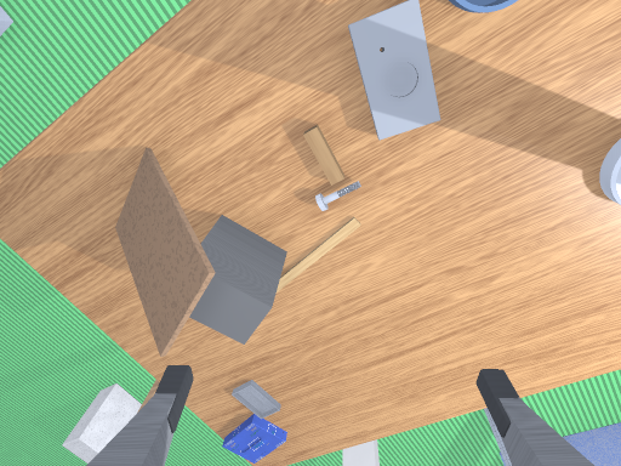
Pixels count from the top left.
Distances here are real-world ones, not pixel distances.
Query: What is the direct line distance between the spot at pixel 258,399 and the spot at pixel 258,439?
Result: around 8.8 centimeters
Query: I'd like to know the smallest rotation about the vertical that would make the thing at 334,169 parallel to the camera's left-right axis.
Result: around 61°
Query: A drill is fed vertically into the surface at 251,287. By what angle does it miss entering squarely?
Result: around 90°
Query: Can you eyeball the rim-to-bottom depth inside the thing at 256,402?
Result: around 0.9 centimeters
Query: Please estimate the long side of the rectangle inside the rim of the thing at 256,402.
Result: around 6.7 centimeters
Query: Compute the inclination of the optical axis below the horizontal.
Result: around 62°
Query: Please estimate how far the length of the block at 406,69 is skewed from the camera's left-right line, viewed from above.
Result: around 70°
